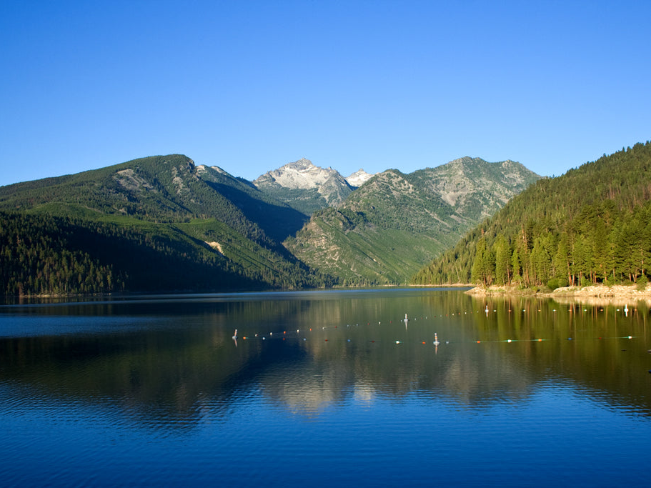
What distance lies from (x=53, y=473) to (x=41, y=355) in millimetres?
50921

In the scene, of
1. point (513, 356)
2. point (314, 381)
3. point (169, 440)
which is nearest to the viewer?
point (169, 440)

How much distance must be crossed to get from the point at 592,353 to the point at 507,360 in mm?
10817

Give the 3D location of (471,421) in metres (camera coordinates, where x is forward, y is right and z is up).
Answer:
(40.30, 10.39, -12.63)

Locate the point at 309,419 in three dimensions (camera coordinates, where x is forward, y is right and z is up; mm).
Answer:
(42135, -1220, -13022)

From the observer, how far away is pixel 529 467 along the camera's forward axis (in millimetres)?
31235

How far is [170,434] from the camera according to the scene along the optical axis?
38.8 metres

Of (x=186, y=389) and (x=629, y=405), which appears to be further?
(x=186, y=389)

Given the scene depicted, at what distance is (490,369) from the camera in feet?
193

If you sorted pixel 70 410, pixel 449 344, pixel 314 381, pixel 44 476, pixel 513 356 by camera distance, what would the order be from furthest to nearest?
pixel 449 344 > pixel 513 356 > pixel 314 381 > pixel 70 410 > pixel 44 476

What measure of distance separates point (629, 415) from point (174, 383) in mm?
39697

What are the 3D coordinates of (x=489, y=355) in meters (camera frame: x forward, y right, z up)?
(68.61, 19.96, -13.53)

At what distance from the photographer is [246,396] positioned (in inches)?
1945

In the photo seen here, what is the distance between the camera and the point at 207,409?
45035mm

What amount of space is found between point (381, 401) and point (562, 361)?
27.1 meters

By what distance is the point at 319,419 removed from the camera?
4185cm

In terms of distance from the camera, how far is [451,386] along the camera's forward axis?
51.5 metres

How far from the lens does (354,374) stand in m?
58.7

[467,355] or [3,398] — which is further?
[467,355]

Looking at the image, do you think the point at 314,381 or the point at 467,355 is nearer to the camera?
the point at 314,381

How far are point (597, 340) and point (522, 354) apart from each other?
47.3 feet

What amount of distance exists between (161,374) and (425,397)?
29.0 metres

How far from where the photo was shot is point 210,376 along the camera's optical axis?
58.9 m
